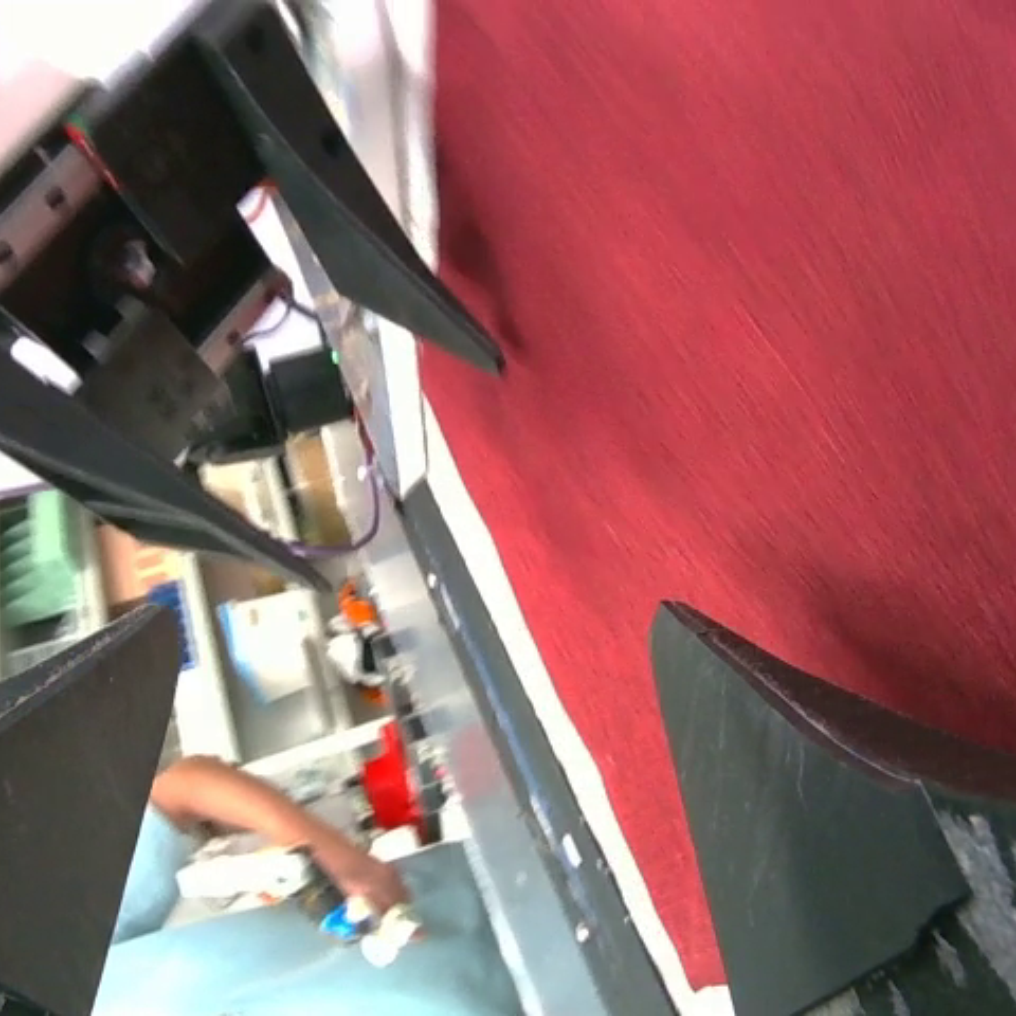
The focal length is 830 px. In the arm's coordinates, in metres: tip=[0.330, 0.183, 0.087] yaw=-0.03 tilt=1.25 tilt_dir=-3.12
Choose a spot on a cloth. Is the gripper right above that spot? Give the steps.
Cloth: at (782, 248)
Spot straight below the gripper: (748, 519)
Gap right in the picture: about -0.016 m, ignoring height (the point only appears right of the landing spot because of the viewpoint)
Gap up in the picture: about 0.052 m
Picture right, in the arm's axes = (cos(yaw), sin(yaw)) = (cos(-0.03), sin(-0.03)) = (1.000, -0.030)
Picture up, in the arm's axes = (-sin(yaw), cos(yaw)) = (0.030, 1.000)
Move = gap right * picture right + gap up * picture up = -0.016 * (1.000, -0.030) + 0.052 * (0.030, 1.000) = (-0.014, 0.052) m
New position = tip + move = (0.330, 0.183) + (-0.014, 0.052) = (0.316, 0.235) m
Length of the move = sqrt((-0.014)^2 + 0.052^2) = 0.054 m
Lined up (within 0.02 m)? 0.054 >= 0.02, so no
